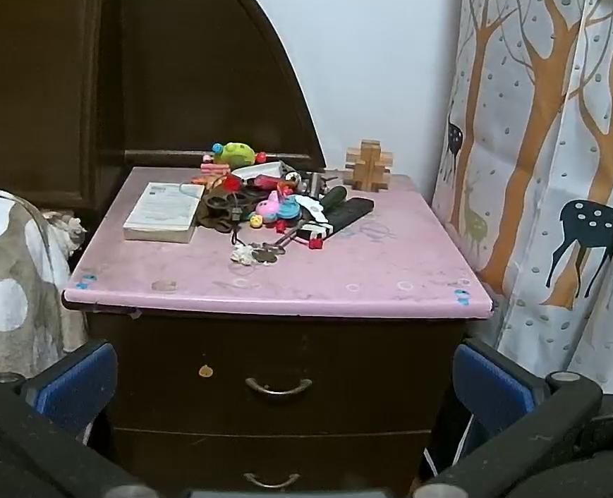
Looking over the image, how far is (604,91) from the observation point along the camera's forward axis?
44.6 cm

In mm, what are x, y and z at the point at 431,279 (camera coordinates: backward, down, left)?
(-617, 37, -148)

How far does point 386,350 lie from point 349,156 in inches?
13.55

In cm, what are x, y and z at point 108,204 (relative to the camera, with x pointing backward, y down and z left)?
(-74.4, -6.3, 29.3)

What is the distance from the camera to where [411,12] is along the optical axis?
0.792 metres

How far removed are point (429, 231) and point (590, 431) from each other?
66.8 cm

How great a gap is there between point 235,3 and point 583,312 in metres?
0.645

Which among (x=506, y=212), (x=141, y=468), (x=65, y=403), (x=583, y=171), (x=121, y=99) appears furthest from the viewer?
(x=121, y=99)

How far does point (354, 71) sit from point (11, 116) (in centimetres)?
53.9

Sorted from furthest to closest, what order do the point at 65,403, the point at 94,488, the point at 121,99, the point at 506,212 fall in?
1. the point at 121,99
2. the point at 506,212
3. the point at 65,403
4. the point at 94,488

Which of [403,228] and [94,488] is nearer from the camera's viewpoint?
[94,488]

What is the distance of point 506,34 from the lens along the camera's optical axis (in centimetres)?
53.1

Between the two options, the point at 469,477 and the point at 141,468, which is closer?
the point at 469,477

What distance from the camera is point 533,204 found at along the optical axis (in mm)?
545

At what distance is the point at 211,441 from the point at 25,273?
32.4 cm

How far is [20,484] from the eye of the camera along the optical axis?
0.058 meters

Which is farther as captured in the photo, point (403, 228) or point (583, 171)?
point (403, 228)

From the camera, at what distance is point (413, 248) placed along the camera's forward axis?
68.6cm

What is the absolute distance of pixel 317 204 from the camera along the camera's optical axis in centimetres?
72.4

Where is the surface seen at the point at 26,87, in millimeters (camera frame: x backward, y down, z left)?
(-633, -219, 386)

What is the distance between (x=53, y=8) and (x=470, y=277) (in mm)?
656

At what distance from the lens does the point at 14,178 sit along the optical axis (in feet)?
2.172

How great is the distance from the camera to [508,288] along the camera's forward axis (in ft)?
1.942
